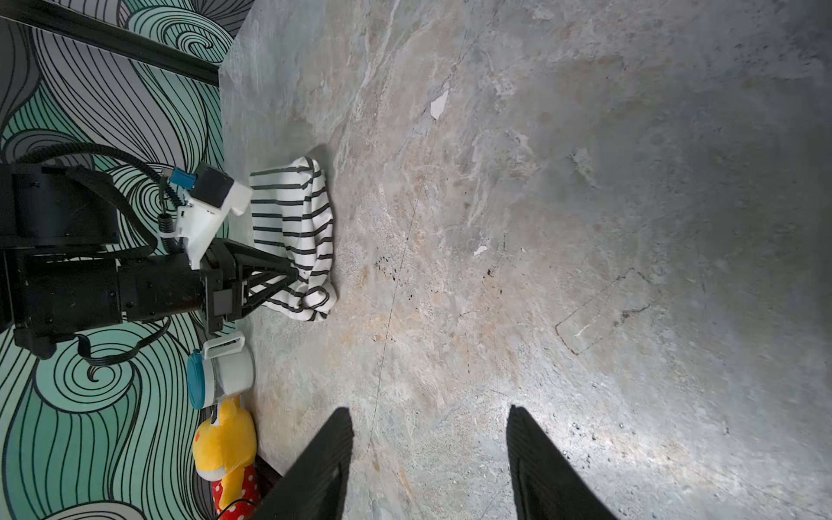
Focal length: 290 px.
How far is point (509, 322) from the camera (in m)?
0.196
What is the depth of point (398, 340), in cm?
26.9
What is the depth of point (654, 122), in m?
0.143
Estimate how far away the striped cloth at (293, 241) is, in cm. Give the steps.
Real size ≈ 17.3 cm
Edges: (288, 165), (300, 319)
Apparent size = √((300 - 288)² + (319 - 165)²) = 154 px
Depth = focal length · real size / apparent size = 290 · 17.3 / 154 = 32.6 cm
